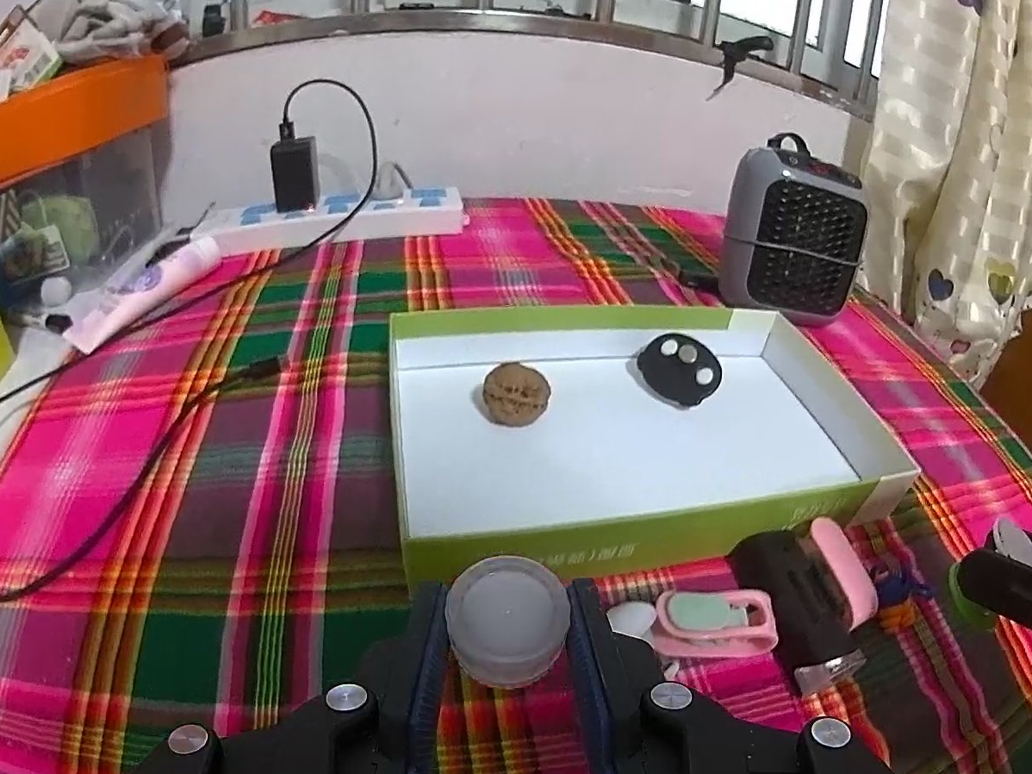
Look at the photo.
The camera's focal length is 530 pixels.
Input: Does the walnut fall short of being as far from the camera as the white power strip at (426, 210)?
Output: yes
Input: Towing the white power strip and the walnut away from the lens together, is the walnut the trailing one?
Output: yes
